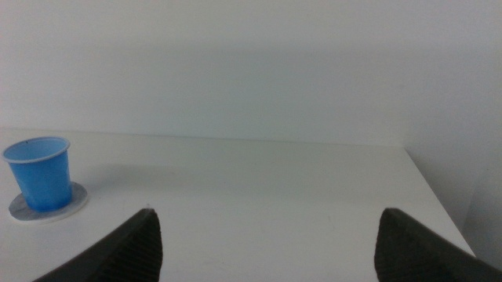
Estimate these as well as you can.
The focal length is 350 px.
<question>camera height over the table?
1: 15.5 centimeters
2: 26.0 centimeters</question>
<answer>2</answer>
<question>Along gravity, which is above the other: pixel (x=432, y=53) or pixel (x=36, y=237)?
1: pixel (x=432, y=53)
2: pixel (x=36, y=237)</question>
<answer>1</answer>
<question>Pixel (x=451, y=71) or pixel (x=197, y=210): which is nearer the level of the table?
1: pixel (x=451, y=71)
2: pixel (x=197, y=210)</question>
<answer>2</answer>
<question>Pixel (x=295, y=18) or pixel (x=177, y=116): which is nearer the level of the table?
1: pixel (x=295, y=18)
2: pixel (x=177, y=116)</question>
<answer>2</answer>
